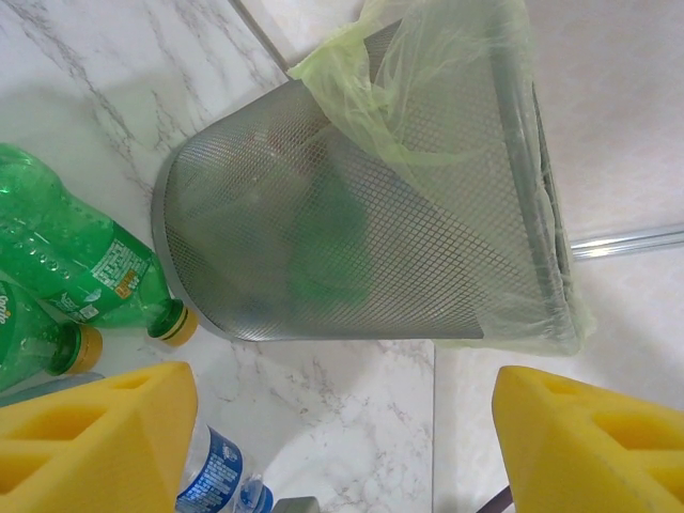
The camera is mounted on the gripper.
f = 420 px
Turning the photo 90 degrees so its left edge becomes the bottom, would the yellow cap at [89, 355] be above or below the gripper?
below
From the wrist camera's view, if the gripper slides left, is it moving away from or toward the yellow cap at [89, 355]?
toward
If you stood in front of the camera facing into its lens, which hand would be on the side of the green bottle at [65, 251]: right or left?
right
